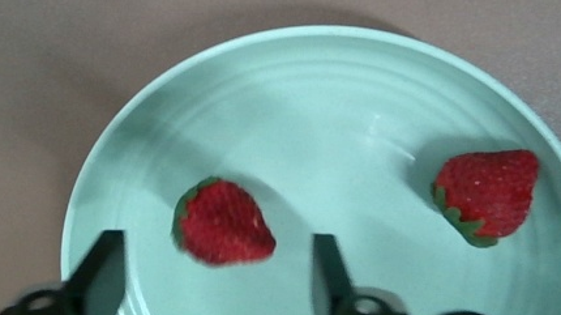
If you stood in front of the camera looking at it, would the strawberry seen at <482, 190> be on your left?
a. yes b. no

a

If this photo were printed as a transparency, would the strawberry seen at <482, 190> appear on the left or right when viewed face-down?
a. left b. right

a

